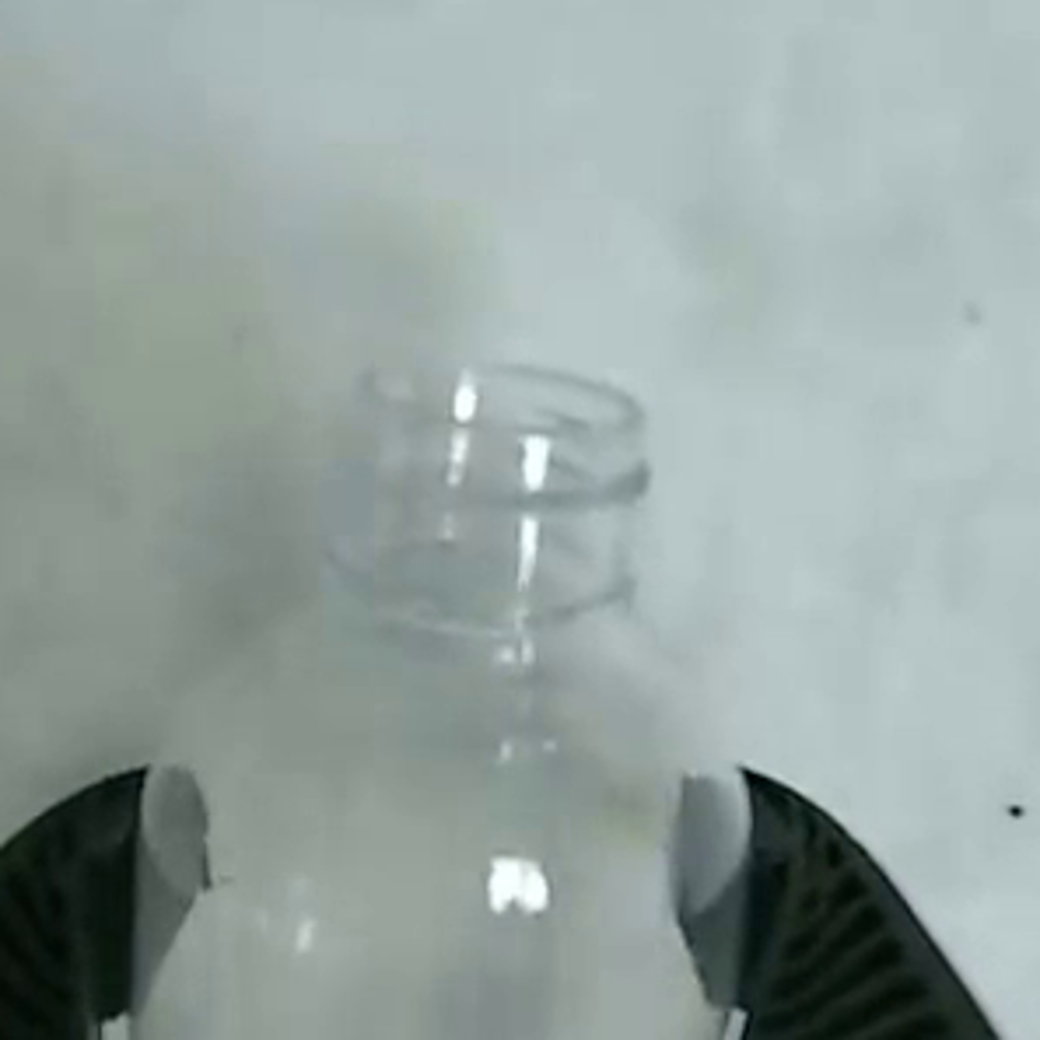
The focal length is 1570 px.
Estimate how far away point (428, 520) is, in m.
0.12
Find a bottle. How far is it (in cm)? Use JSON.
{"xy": [449, 842], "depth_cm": 12.4}
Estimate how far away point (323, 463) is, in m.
0.12
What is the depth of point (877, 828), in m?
0.14
